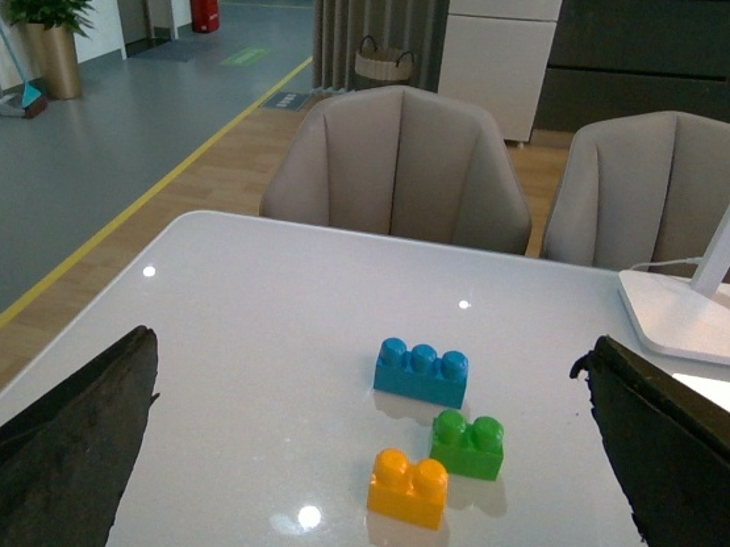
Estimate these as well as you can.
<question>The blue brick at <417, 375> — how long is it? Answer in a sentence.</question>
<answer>End to end, the blue brick at <417, 375> spans about 3.7 inches.</answer>
